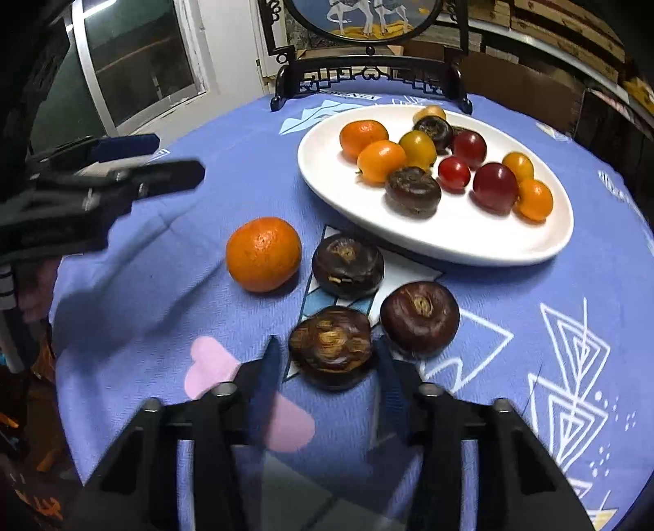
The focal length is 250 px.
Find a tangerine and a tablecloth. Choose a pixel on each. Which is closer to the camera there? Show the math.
Tangerine: at (264, 254), depth ≈ 12.7 cm
Tablecloth: at (164, 286), depth ≈ 16.3 cm
Compare the depths: 12.7 < 16.3
Answer: tangerine
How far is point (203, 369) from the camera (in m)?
0.124
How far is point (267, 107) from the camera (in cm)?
41.7
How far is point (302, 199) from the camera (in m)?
0.204
